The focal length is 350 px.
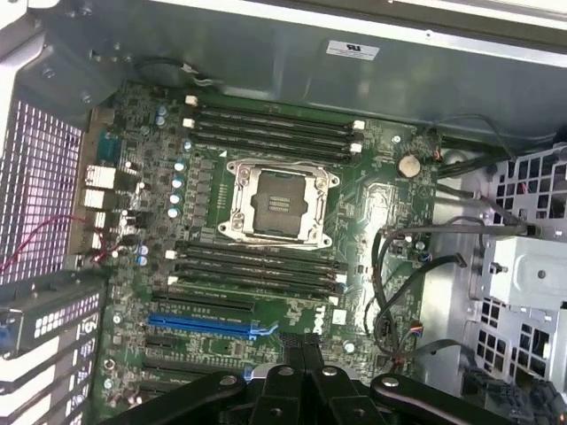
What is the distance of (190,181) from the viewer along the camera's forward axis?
316 mm

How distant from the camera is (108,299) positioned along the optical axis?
31.3cm

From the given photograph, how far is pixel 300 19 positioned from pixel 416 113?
0.170 meters

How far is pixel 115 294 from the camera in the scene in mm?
313

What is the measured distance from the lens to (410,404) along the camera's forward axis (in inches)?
3.60

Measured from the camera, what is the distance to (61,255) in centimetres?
27.1

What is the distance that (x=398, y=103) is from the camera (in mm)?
284

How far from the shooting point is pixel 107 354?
31.1 cm

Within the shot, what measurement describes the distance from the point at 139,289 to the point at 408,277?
0.243 metres

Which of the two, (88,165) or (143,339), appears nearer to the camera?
(88,165)

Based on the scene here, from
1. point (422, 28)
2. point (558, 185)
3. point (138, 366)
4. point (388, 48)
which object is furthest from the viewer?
point (138, 366)

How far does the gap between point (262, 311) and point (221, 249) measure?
0.068 metres

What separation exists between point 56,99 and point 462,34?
0.246 meters

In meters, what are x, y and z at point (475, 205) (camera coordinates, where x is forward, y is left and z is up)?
(0.343, -0.191, 0.011)

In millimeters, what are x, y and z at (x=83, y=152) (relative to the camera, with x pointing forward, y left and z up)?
(281, 161, 52)

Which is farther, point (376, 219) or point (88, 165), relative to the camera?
point (376, 219)

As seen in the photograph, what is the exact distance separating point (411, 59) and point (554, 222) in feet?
0.576

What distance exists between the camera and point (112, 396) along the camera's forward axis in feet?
1.018

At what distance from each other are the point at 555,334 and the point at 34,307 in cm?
35.6

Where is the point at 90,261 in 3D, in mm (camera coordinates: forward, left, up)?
(302, 167, -39)

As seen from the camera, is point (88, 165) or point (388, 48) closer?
point (388, 48)

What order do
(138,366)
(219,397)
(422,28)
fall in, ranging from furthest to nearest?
(138,366)
(422,28)
(219,397)

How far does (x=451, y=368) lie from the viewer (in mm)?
340
